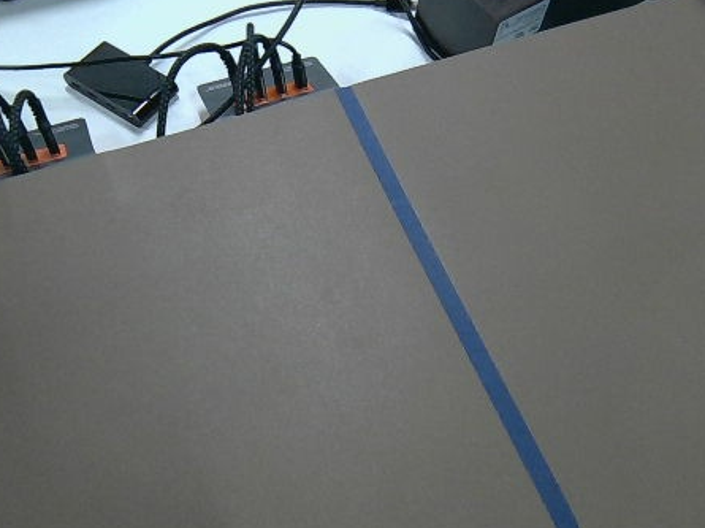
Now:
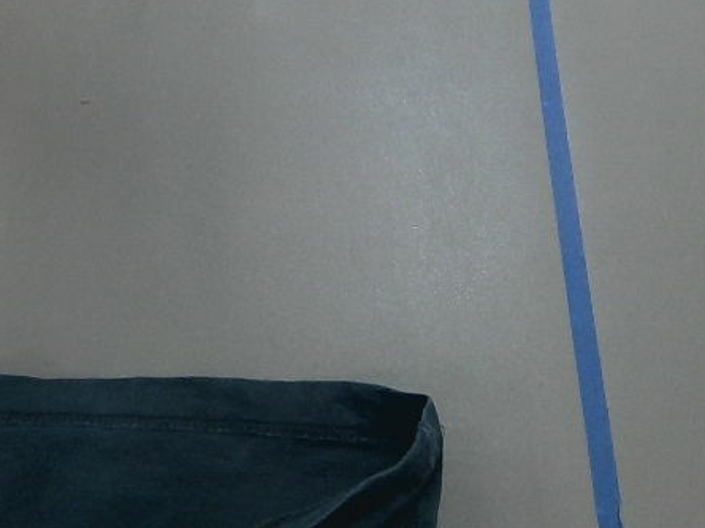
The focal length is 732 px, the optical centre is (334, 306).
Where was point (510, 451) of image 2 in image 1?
[473, 510]
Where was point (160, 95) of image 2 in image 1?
[52, 296]
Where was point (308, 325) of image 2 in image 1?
[261, 462]
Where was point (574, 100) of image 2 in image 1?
[416, 193]
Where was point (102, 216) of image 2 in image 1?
[33, 426]
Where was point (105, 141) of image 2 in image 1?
[13, 354]
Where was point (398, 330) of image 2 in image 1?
[341, 438]
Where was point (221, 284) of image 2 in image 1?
[168, 452]
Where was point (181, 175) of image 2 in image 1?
[96, 363]
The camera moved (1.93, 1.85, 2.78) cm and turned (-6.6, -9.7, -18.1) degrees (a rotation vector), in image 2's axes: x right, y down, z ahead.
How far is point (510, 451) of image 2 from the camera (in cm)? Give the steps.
Match in image 1: (473, 510)
Lens distortion: small
With the camera's turn undone = (473, 510) rotated by (6.6, 9.7, 18.1) degrees = (539, 482)
Disparity in y = 482 - 451 = 31 px
Pixels from centre = 482 - 306 = 176 px
Depth = (focal length · move down - pixels from centre · move ahead) / disparity = (732 · 1.85 - 176 · 2.78) / 31 = (1354.2 - 489.28) / 31 = 864.92 / 31 = 27.9 cm
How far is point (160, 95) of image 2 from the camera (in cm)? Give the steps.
Match in image 1: (52, 296)
Lens distortion: small
With the camera's turn undone = (52, 296) rotated by (6.6, 9.7, 18.1) degrees = (211, 149)
Disparity in y = 149 - 95 = 54 px
Pixels from centre = 149 - 306 = -157 px
Depth = (focal length · move down - pixels from centre · move ahead) / disparity = (732 · 1.85 - (-157) · 2.78) / 54 = (1354.2 - (-436.46)) / 54 = 1790.66 / 54 = 33.2 cm
